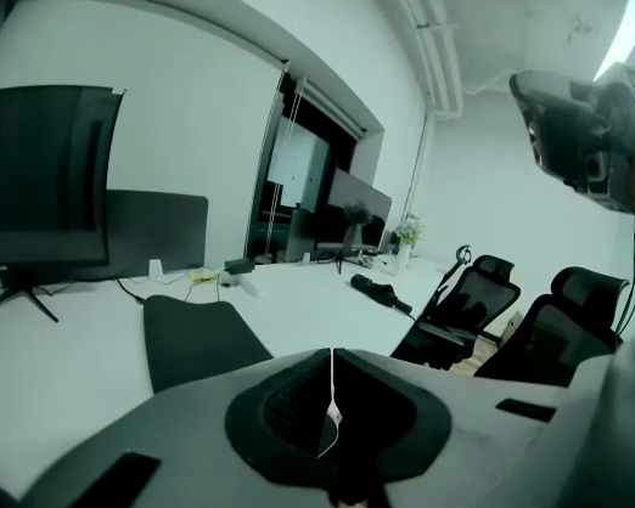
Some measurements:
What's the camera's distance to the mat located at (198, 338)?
32.5 cm
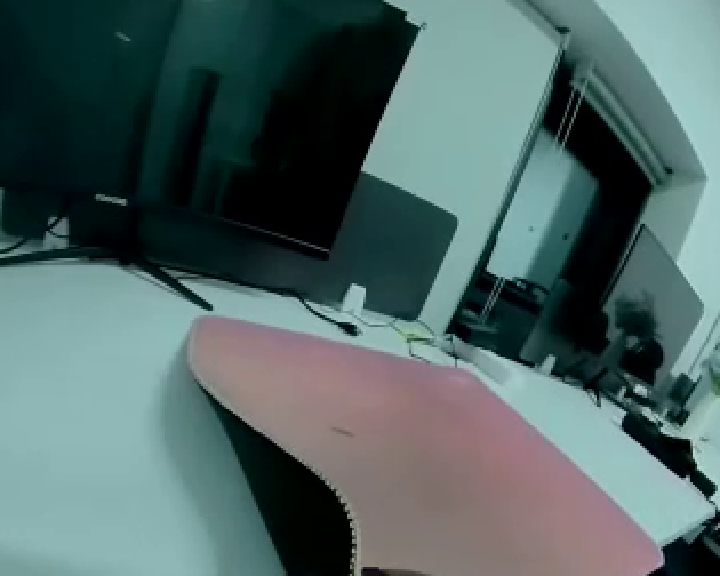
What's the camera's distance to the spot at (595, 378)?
104.5 cm
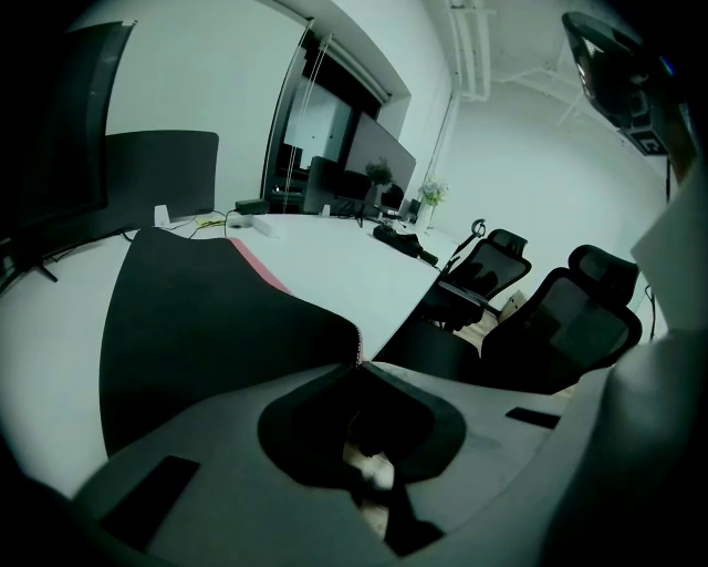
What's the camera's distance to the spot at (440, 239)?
144.3 cm
